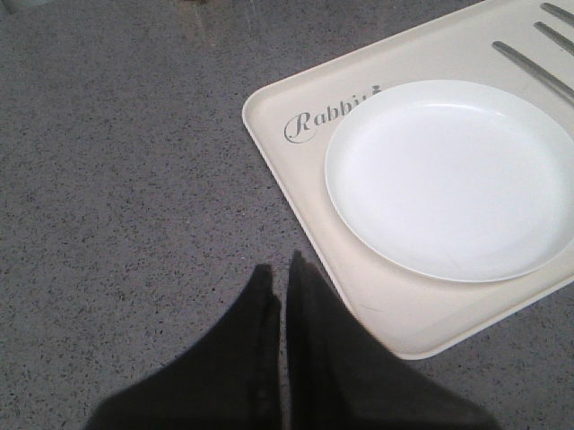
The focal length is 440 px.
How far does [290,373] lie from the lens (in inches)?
3.83

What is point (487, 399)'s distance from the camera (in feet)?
0.834

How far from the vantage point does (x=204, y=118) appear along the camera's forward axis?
0.410 meters

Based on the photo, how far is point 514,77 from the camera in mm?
396

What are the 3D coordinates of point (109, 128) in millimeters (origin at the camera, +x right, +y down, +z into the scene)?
(-167, -63, 415)

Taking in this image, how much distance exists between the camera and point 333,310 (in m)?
0.092

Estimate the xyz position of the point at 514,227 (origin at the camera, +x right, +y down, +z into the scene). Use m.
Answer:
(0.159, 0.023, 0.311)

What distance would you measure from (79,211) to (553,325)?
0.352 meters

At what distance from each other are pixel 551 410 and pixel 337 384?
248mm

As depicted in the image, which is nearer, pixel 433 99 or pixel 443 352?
pixel 443 352

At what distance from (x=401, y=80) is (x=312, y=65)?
88 millimetres

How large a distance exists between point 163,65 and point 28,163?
16.1 cm

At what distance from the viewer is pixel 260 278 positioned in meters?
0.111

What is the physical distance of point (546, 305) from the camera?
28.1cm

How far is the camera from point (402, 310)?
28.8 cm

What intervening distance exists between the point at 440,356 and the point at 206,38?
387 millimetres

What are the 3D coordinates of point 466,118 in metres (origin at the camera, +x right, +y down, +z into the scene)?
(0.150, -0.064, 0.371)

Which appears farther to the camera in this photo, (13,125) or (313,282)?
(13,125)

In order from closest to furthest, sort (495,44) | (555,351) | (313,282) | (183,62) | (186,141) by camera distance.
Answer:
(313,282) → (555,351) → (186,141) → (495,44) → (183,62)

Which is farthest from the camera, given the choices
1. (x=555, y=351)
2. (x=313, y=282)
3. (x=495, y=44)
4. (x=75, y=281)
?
(x=495, y=44)

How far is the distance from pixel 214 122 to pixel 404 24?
22.4cm

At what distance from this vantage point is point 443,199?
330 mm

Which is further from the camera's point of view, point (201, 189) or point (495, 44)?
point (495, 44)
